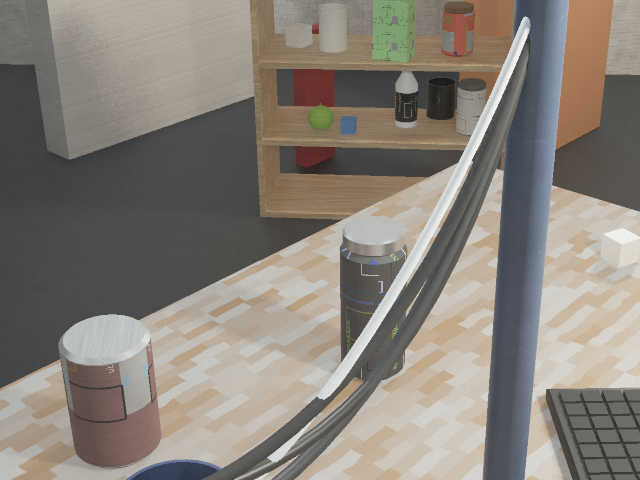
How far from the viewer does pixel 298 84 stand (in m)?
2.971

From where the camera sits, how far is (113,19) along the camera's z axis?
123.25 inches

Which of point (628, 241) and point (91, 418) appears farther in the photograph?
point (628, 241)

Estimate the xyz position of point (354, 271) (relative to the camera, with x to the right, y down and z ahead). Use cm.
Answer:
(3.1, 2.8, 90.0)

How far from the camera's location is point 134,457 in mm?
844

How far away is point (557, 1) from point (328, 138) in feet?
7.106

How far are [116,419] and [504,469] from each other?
329 millimetres

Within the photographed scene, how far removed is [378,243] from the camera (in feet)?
2.902

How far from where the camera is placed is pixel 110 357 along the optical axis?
798mm

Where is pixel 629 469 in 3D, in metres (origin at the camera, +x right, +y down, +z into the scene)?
(0.247, 0.183, 0.808)

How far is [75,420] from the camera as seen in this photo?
2.731 feet

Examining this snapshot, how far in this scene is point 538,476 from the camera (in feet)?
2.718

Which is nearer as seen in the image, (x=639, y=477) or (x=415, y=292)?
(x=415, y=292)

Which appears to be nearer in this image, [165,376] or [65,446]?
[65,446]

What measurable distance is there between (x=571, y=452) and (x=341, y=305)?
24.1cm

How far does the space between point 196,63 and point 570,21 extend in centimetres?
123.8

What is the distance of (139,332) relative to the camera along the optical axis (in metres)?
0.830
